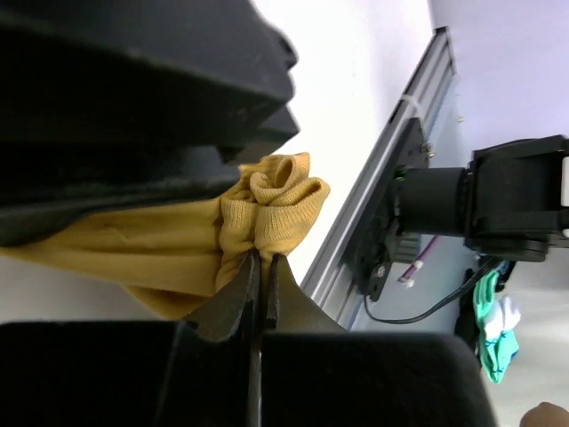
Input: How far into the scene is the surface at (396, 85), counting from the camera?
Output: That's 35.2 centimetres.
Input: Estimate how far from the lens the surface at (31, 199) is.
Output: Around 3.6 centimetres.
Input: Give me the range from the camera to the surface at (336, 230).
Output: About 27.1 centimetres from the camera.
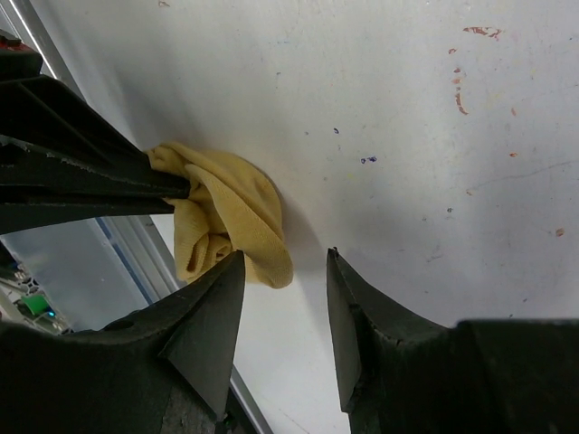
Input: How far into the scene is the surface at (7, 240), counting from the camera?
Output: That's 60.4 centimetres.
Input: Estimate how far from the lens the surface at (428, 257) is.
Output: Around 13.6 centimetres.
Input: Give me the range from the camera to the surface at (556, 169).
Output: About 9.7 centimetres from the camera.
